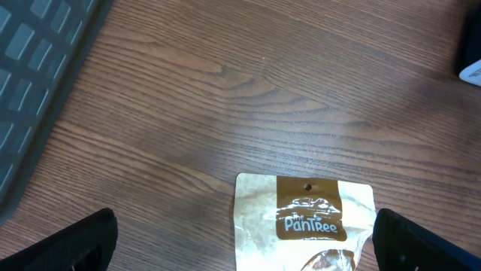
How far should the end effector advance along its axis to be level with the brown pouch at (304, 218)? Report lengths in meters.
Estimated 0.114 m.
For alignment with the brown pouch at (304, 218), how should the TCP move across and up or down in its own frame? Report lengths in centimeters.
It's 6.5 cm to the right and 11.1 cm down.
